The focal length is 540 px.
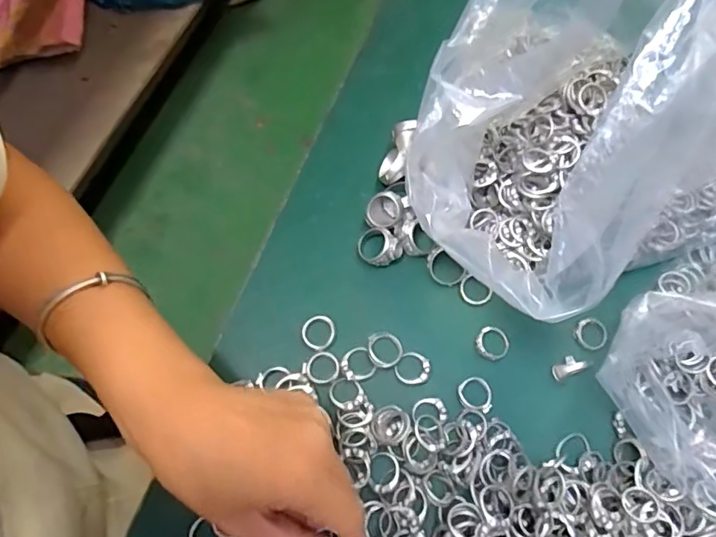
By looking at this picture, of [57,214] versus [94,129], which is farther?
[94,129]

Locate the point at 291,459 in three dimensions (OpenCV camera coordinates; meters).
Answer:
(-0.029, 0.085, 0.248)

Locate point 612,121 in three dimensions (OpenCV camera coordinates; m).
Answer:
(0.108, -0.062, 0.223)

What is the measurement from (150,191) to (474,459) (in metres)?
1.05

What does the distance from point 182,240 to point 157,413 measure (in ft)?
3.20

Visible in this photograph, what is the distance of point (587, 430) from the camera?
13.23 inches

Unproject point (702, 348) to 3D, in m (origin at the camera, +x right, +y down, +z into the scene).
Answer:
(0.203, 0.047, 0.314)

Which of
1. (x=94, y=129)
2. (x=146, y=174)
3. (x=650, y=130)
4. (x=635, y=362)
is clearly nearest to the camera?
(x=650, y=130)

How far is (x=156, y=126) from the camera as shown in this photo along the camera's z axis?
119.4 cm

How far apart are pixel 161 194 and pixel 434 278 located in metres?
0.97

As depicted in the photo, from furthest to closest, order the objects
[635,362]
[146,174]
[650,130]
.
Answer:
1. [146,174]
2. [635,362]
3. [650,130]

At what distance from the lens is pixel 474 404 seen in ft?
1.10

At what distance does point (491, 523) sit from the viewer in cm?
29.7

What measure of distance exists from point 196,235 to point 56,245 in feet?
2.96

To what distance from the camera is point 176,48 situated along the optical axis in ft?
3.49

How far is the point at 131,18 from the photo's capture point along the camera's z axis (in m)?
1.08

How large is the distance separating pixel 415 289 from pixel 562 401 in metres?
0.12

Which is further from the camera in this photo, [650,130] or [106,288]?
[106,288]

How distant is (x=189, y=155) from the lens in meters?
1.22

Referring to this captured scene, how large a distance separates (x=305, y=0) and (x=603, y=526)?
1.35 m

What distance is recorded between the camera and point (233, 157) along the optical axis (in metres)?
1.24

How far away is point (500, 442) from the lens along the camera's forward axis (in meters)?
0.32

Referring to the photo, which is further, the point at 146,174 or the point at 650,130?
the point at 146,174
